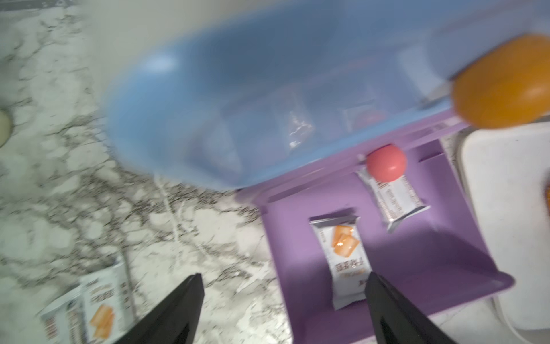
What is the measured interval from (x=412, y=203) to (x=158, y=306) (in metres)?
0.254

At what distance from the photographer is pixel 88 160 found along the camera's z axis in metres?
0.256

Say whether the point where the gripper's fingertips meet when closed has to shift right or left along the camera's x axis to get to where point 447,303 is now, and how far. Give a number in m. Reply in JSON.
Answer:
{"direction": "right", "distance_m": 0.135}

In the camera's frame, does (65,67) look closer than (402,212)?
No

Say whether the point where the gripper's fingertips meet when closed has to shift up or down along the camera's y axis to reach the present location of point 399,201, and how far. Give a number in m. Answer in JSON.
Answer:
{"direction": "up", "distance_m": 0.021}

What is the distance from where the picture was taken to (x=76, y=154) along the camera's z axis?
258mm

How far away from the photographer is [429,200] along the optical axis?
0.228 m

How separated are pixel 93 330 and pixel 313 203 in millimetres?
278

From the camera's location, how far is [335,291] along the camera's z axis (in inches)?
8.26

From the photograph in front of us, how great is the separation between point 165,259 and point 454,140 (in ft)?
1.229

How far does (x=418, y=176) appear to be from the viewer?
0.231 metres

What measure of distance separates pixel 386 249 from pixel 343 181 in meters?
0.086

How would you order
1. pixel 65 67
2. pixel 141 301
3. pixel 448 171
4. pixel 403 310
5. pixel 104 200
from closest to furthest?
pixel 403 310, pixel 448 171, pixel 141 301, pixel 104 200, pixel 65 67

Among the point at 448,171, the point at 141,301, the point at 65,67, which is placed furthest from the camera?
the point at 65,67

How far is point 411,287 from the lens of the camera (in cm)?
19.4

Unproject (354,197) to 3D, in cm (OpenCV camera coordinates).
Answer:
(8.8, 2.5, 23.1)

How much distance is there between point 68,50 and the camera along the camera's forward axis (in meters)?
0.288

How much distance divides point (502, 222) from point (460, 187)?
0.091m

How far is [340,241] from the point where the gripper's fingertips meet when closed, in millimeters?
128

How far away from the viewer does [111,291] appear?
0.698ft

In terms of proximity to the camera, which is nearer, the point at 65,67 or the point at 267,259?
the point at 267,259

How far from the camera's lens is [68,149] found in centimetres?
26.0

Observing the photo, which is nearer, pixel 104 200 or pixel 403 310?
pixel 403 310

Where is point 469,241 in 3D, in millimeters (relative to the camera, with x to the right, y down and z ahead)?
(185, 61, 189)

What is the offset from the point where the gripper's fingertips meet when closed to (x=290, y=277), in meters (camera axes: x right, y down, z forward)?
(0.010, 0.059, 0.124)

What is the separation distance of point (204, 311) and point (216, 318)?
0.016 meters

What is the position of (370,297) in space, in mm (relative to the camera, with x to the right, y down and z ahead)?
(41, 53, 89)
